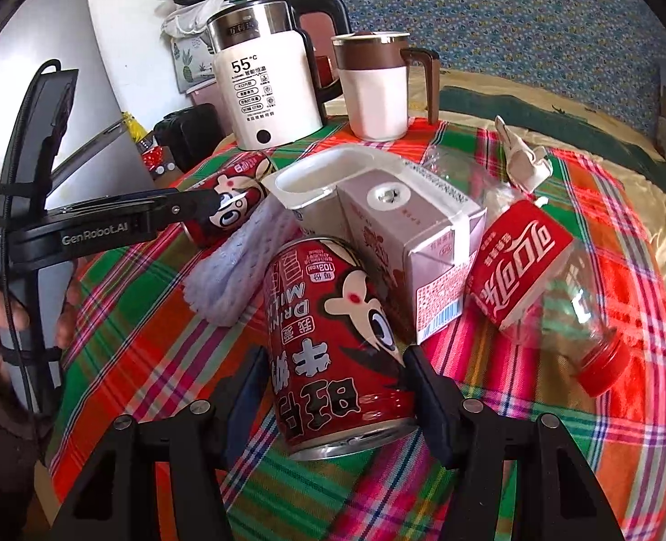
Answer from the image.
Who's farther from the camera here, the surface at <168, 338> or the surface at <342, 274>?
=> The surface at <168, 338>
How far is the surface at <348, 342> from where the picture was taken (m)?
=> Roughly 0.089 m
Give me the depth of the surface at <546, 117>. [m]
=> Roughly 0.591 m
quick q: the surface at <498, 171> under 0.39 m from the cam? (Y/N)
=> Y
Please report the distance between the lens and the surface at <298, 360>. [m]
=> Roughly 0.089 m
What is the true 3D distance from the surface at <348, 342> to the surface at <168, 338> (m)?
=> Roughly 0.136 m
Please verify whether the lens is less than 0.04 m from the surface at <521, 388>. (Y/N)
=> N
